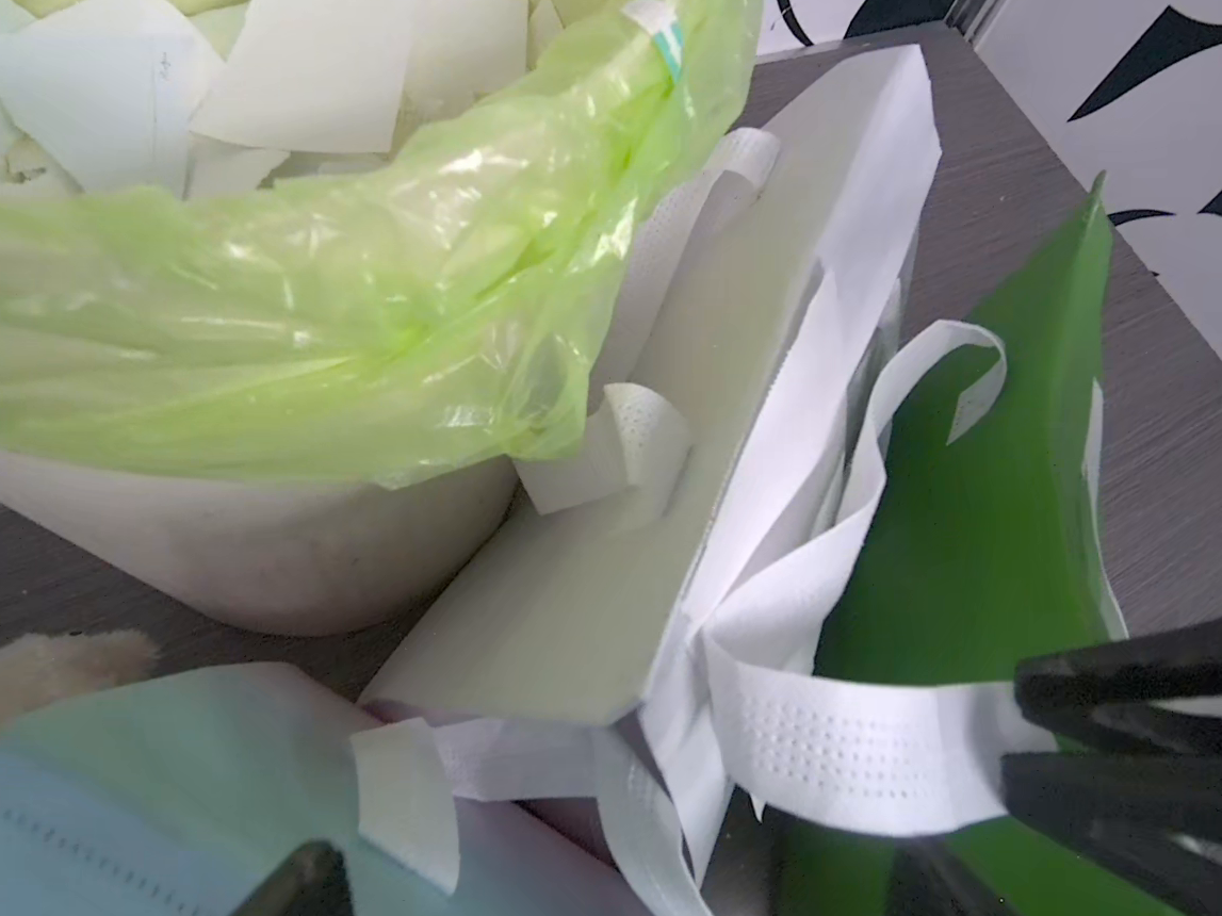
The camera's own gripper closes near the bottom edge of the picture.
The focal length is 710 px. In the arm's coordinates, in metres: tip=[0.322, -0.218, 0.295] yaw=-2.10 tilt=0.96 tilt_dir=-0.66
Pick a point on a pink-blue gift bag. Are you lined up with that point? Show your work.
Pink-blue gift bag: pixel (183, 857)
Where the gripper would land if it went straight down: (533, 879)
Error right in the image ≈ -0.065 m
Error up in the image ≈ 0.004 m
Image right, in the arm's axes = (cos(yaw), sin(yaw)) = (cos(-2.10), sin(-2.10)) = (-0.505, -0.863)
Image up, in the arm's axes = (-sin(yaw), cos(yaw)) = (0.863, -0.505)
Move = error right · image right + error up · image up = -0.065 · (-0.505, -0.863) + 0.004 · (0.863, -0.505) = (0.036, 0.054) m
New position = tip + move = (0.322, -0.218) + (0.036, 0.054) = (0.358, -0.164) m
Length of the move = √(0.036² + 0.054²) = 0.065 m
Lined up (within 0.02 m)? 0.065 ≥ 0.02, so no
